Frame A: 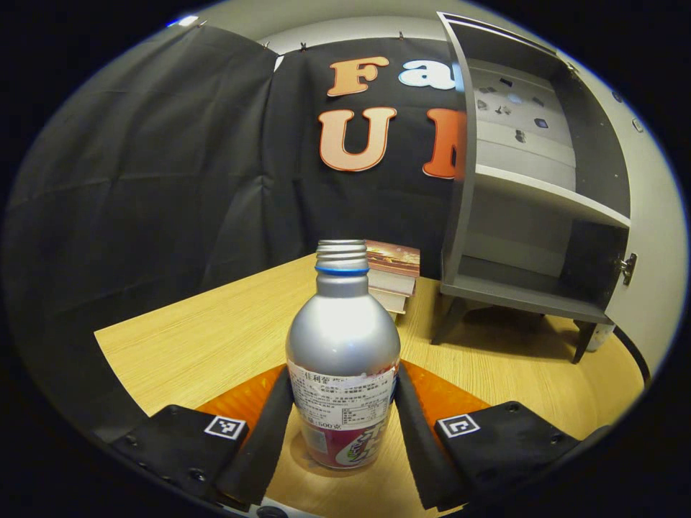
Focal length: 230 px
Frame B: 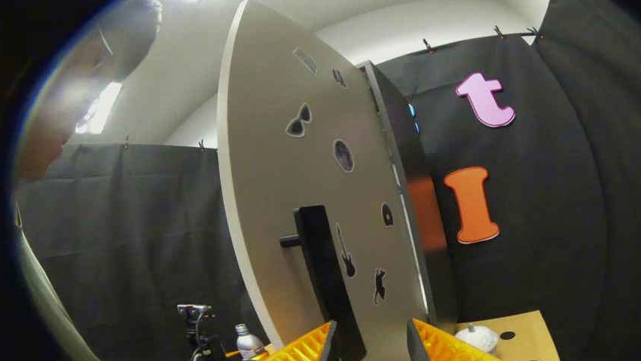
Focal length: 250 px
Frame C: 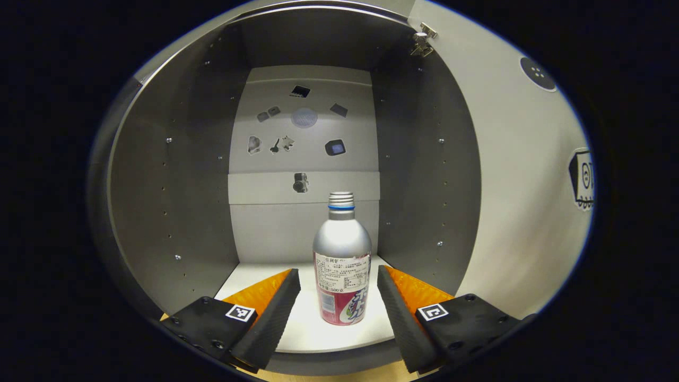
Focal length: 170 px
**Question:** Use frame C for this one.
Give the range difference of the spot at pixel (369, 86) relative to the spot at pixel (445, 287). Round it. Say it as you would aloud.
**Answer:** Twenty-three centimetres

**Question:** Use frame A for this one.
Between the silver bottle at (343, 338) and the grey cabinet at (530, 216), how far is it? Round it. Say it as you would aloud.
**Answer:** Sixty centimetres

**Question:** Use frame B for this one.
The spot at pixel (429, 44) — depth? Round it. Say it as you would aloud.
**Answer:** Sixty-one centimetres

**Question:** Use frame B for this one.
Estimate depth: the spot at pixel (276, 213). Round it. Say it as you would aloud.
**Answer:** Fifteen centimetres

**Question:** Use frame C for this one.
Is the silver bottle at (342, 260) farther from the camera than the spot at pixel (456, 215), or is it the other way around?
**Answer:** The spot at pixel (456, 215)

